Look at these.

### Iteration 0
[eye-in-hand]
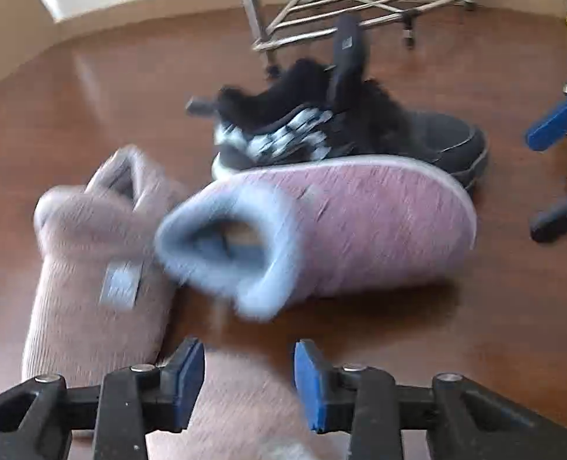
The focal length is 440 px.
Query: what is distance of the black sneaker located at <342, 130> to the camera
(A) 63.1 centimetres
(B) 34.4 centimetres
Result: B
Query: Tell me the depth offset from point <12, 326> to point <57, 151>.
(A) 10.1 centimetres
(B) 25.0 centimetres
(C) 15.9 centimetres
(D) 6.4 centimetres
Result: B
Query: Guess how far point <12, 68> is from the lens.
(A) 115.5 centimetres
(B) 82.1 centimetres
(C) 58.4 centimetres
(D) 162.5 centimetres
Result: A

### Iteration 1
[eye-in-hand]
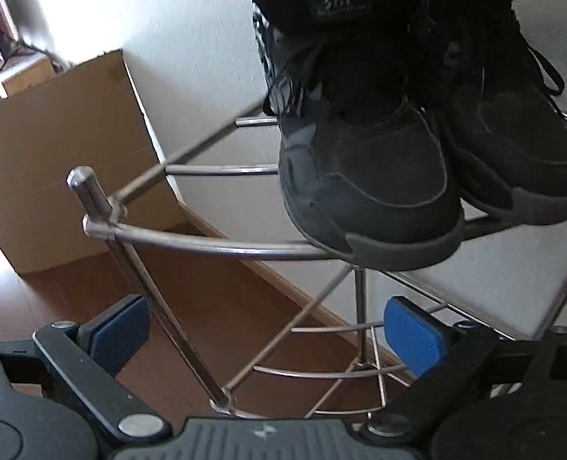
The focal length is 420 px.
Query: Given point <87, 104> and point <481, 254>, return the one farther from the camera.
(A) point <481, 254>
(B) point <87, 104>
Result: B
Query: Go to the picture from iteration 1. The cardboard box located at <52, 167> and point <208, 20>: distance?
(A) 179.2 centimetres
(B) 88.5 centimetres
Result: B
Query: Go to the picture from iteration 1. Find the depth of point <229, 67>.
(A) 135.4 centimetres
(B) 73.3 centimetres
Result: B
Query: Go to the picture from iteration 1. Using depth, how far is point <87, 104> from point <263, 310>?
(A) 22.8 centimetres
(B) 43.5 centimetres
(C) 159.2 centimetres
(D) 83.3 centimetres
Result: D
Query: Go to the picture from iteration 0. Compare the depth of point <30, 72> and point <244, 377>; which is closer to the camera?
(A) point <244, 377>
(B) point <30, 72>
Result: A
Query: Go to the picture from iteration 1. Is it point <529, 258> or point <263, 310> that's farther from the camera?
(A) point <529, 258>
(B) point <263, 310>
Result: B
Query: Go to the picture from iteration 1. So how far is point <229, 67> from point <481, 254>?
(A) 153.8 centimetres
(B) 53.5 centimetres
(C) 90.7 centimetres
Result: B
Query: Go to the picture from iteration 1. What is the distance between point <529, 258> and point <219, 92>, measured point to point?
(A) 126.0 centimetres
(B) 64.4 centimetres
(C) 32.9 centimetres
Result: B
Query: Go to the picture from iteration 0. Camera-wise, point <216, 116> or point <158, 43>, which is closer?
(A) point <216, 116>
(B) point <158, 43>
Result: A
